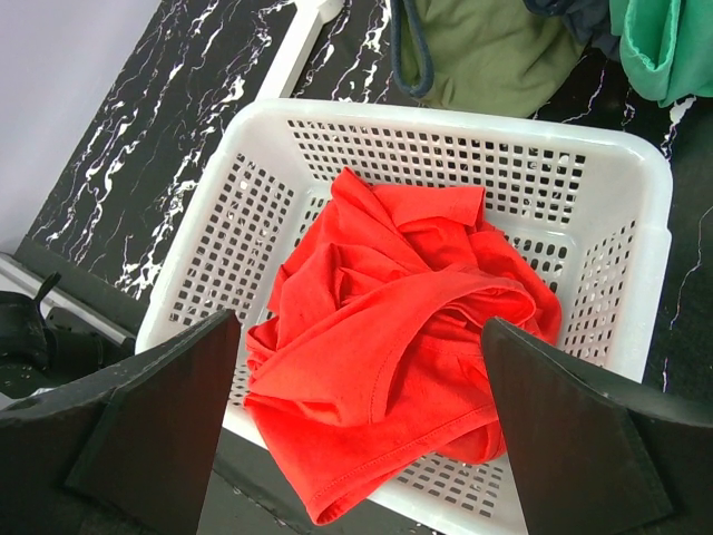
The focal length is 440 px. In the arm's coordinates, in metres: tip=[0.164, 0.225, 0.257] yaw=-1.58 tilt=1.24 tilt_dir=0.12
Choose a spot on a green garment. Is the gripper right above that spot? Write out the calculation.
Green garment: at (666, 33)
Going straight down, the gripper lands at: (444, 376)
Error right in the picture: about 0.149 m
Error up in the picture: about 0.175 m
Picture right, in the arm's axes = (cos(yaw), sin(yaw)) = (cos(-1.58), sin(-1.58)) = (-0.009, -1.000)
Picture up, in the arm's axes = (-sin(yaw), cos(yaw)) = (1.000, -0.009)
Move = error right * picture right + error up * picture up = 0.149 * (-0.009, -1.000) + 0.175 * (1.000, -0.009) = (0.174, -0.151) m
New position = tip + move = (0.164, 0.225) + (0.174, -0.151) = (0.338, 0.074) m
Distance to move = sqrt(0.174^2 + (-0.151)^2) = 0.230 m
Lined up (within 0.02 m)? 0.230 >= 0.02, so no
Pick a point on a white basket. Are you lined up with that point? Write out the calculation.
White basket: at (577, 197)
Going straight down, the gripper lands at: (444, 376)
Error right in the picture: about 0.102 m
Error up in the picture: about 0.130 m
Picture right, in the arm's axes = (cos(yaw), sin(yaw)) = (cos(-1.58), sin(-1.58)) = (-0.009, -1.000)
Picture up, in the arm's axes = (-sin(yaw), cos(yaw)) = (1.000, -0.009)
Move = error right * picture right + error up * picture up = 0.102 * (-0.009, -1.000) + 0.130 * (1.000, -0.009) = (0.129, -0.103) m
New position = tip + move = (0.164, 0.225) + (0.129, -0.103) = (0.293, 0.122) m
Distance to move = sqrt(0.129^2 + (-0.103)^2) = 0.165 m
Lined up (within 0.02 m)? 0.165 >= 0.02, so no
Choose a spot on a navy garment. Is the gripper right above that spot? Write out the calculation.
Navy garment: at (585, 17)
Going straight down, the gripper lands at: (444, 376)
Error right in the picture: about 0.134 m
Error up in the picture: about 0.291 m
Picture right, in the arm's axes = (cos(yaw), sin(yaw)) = (cos(-1.58), sin(-1.58)) = (-0.009, -1.000)
Picture up, in the arm's axes = (-sin(yaw), cos(yaw)) = (1.000, -0.009)
Move = error right * picture right + error up * picture up = 0.134 * (-0.009, -1.000) + 0.291 * (1.000, -0.009) = (0.290, -0.137) m
New position = tip + move = (0.164, 0.225) + (0.290, -0.137) = (0.454, 0.088) m
Distance to move = sqrt(0.290^2 + (-0.137)^2) = 0.321 m
Lined up (within 0.02 m)? 0.321 >= 0.02, so no
